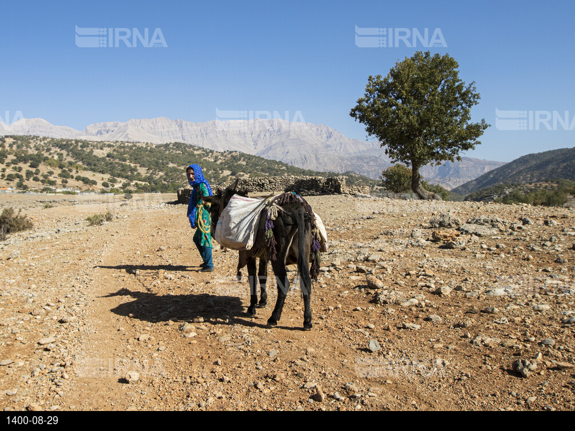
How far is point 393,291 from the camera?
6.21 meters

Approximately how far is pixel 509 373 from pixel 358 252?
15.3 feet

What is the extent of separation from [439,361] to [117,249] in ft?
28.4

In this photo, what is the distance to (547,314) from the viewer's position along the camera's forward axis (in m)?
5.05

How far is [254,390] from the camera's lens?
377 centimetres

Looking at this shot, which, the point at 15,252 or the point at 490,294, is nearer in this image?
the point at 490,294

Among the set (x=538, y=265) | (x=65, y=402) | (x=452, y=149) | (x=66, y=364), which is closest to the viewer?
(x=65, y=402)

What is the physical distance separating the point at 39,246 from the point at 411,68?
19.7 meters

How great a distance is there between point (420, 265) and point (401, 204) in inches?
327

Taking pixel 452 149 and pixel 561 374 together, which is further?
pixel 452 149

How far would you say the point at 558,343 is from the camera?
436 cm

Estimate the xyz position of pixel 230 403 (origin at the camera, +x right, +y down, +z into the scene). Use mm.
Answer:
(-548, 1791, 3532)

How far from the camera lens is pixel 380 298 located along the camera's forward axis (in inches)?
236

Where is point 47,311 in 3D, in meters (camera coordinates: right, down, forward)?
(-3.78, 1.52, 5.60)

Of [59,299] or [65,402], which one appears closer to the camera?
[65,402]

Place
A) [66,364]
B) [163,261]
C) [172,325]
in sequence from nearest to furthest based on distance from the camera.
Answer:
[66,364] < [172,325] < [163,261]

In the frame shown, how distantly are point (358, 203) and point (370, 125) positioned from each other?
7.91 metres

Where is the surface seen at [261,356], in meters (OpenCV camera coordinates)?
(-0.31, 1.67, 4.44)

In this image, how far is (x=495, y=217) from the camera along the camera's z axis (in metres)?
9.92

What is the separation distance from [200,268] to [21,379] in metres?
4.71

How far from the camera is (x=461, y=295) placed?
594 centimetres

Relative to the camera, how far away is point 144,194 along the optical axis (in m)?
32.7

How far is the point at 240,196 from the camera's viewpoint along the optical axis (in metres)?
5.75
